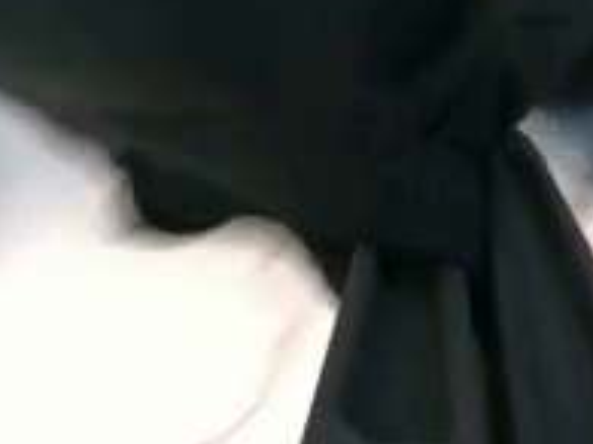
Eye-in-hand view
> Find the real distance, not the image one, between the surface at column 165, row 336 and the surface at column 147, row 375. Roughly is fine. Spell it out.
Three centimetres
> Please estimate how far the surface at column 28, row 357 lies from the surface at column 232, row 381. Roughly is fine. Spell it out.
Sixteen centimetres
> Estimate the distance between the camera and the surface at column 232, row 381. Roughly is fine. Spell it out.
Seventy-nine centimetres
